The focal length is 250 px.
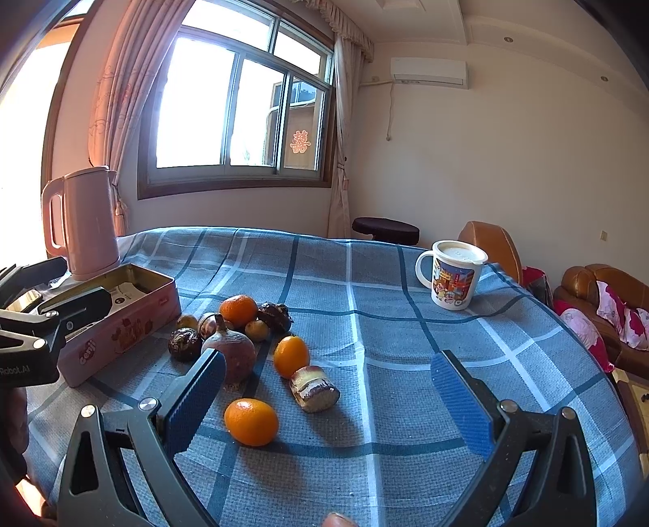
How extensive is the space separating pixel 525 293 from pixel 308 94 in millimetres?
2374

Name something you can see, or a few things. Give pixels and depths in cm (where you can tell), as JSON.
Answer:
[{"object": "blue plaid tablecloth", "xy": [365, 292], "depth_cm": 41.5}, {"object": "dull reddish pomegranate", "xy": [231, 353], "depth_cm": 19.4}, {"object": "small wrapped cake roll", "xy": [314, 389], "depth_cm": 17.9}, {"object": "round orange tangerine", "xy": [239, 310], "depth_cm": 27.1}, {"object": "small oval orange kumquat", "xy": [252, 422], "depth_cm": 14.4}, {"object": "tall pink electric kettle", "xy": [89, 231]}]

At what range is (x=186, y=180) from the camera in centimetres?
118.0

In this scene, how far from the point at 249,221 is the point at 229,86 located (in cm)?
99.2

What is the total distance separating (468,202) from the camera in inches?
78.79

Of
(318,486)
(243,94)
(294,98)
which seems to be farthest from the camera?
(294,98)

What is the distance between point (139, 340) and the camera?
0.229m

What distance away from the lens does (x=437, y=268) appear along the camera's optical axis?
0.377 metres

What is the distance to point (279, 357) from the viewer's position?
21.6cm

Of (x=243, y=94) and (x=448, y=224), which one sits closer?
(x=243, y=94)

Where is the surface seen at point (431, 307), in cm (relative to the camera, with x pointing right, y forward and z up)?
(17.4, 38.8, -4.7)

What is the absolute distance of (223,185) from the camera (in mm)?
1373

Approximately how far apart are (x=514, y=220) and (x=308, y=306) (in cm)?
235.7

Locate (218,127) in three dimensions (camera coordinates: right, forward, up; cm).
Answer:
(-69.8, 126.5, 97.5)

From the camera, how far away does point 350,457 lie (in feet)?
0.488

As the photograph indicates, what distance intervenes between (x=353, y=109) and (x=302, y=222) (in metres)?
1.408

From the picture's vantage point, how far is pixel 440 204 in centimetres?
215.6

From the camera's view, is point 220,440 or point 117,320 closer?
point 220,440
